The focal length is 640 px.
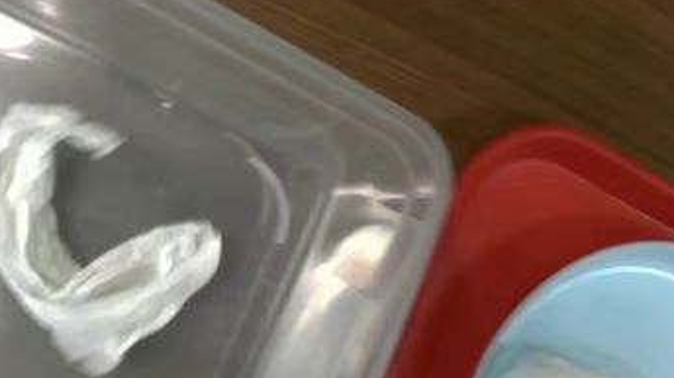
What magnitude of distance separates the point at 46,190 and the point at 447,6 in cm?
18.7

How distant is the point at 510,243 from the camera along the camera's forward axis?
0.293 meters

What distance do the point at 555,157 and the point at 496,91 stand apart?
0.041 metres

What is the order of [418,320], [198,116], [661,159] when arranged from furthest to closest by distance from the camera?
[661,159] > [418,320] > [198,116]

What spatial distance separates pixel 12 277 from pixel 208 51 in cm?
11.5

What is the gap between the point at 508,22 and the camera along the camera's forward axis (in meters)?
0.298

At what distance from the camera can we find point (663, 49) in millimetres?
316

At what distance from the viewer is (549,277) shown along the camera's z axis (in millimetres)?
297

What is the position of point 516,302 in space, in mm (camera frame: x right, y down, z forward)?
(82, 53, 294)

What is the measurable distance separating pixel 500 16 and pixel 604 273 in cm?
12.6

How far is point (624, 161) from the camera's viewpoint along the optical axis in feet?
0.976

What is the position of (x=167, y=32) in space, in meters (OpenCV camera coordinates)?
(-0.069, -0.063, 0.259)

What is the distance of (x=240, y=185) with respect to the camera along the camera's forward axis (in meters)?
0.263

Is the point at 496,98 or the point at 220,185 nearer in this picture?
the point at 220,185

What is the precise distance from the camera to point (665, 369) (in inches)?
11.92

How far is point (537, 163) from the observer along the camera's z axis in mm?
296

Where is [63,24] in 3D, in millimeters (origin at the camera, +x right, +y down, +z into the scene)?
(-108, -64, 249)

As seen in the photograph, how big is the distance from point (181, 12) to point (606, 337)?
0.239 meters

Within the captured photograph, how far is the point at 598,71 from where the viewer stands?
1.010 ft

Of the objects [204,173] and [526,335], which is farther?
[526,335]

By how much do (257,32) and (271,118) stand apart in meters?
0.038

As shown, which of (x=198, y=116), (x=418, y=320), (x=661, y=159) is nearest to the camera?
(x=198, y=116)
